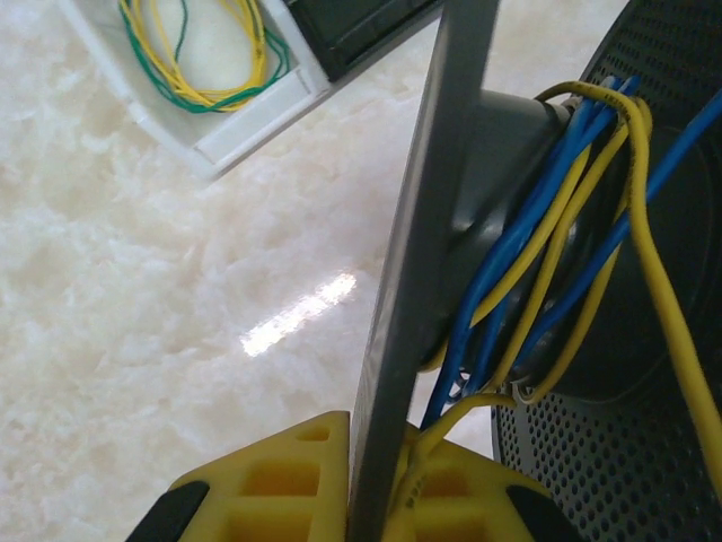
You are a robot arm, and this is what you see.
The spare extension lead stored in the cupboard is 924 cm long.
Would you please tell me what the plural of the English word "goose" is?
The plural of "goose" is "geese".

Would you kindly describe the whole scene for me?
The view looks down on a glossy, cream-coloured surface with a marbled pattern. On the right, blue and yellow cables are bundled against a dark object beside perforated black material, and a white tray with thin yellow and green wires sits at the top left. Yellow gripper fingers reach in from the bottom on either side of a flat, dark grey edge.

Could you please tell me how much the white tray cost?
I'm sorry, but the photo can't tell me the tray's price.

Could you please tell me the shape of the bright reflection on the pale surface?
A thin, slanted streak.

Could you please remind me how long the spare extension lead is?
924 cm.

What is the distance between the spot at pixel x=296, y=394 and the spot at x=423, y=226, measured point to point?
roughly 14.2 inches

